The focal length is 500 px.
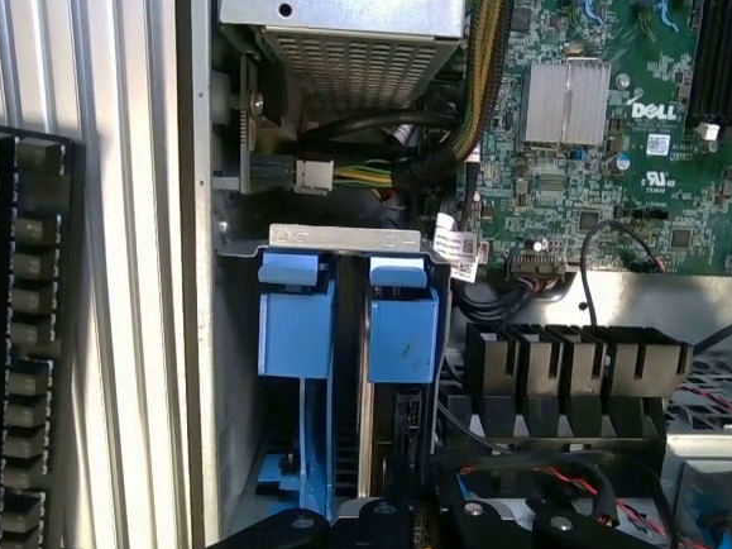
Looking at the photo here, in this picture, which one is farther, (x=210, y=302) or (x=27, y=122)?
(x=27, y=122)

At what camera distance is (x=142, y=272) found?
30.4cm

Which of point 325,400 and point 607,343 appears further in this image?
point 607,343

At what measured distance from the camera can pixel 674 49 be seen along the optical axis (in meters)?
0.265

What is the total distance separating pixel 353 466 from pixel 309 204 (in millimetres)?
133

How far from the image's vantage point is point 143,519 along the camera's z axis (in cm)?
34.0

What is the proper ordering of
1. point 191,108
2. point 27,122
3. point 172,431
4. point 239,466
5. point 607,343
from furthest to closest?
point 172,431 > point 27,122 > point 607,343 > point 239,466 > point 191,108

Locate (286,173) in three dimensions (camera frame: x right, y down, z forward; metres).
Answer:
(-0.025, -0.031, 0.156)

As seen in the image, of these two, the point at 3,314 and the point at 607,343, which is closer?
the point at 607,343

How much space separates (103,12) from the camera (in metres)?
0.275

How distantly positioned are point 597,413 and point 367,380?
12.8 cm

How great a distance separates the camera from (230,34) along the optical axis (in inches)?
5.21

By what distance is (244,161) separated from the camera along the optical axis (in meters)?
0.150

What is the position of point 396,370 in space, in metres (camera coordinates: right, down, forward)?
(0.009, 0.029, 0.152)

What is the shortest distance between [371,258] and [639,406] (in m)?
0.158

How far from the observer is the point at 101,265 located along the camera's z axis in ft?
0.991

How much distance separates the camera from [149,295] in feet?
1.008

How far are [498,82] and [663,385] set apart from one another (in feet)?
0.505

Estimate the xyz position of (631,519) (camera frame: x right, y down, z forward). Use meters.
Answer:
(0.123, 0.113, 0.224)

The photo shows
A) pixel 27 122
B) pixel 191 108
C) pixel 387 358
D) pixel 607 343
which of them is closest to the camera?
pixel 191 108

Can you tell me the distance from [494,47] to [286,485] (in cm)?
18.6

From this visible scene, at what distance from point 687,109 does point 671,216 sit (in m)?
0.060

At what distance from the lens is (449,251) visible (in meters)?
0.222
